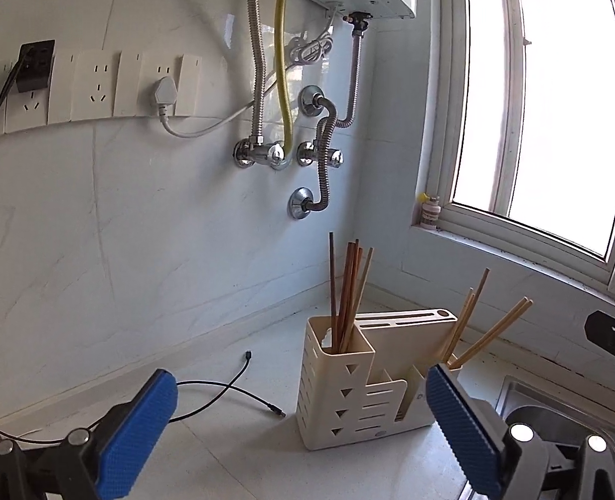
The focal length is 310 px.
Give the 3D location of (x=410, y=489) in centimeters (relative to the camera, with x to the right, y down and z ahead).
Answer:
(13.3, 29.5, 28.5)

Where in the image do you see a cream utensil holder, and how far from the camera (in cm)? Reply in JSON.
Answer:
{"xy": [352, 392], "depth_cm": 31.6}

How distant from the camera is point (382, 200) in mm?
727

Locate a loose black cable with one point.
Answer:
(227, 387)

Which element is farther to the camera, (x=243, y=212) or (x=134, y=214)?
(x=243, y=212)

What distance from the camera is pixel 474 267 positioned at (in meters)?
0.605

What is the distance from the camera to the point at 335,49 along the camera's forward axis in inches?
21.32

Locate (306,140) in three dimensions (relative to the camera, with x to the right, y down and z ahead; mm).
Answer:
(-1, -210, 568)

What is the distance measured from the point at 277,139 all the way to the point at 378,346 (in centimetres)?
37.3

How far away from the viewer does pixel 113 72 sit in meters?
0.270

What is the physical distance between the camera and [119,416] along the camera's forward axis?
0.231 feet

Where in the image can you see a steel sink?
[534, 422]

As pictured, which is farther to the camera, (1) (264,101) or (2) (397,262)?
(2) (397,262)

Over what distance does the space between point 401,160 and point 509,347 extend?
0.489m

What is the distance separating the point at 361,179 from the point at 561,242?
50.7cm

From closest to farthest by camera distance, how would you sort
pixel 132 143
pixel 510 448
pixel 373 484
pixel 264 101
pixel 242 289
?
pixel 510 448
pixel 373 484
pixel 132 143
pixel 264 101
pixel 242 289

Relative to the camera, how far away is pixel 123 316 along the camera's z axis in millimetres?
383

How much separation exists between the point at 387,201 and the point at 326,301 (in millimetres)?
285

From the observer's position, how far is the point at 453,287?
64.4 centimetres

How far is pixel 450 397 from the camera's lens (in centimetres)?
8.7
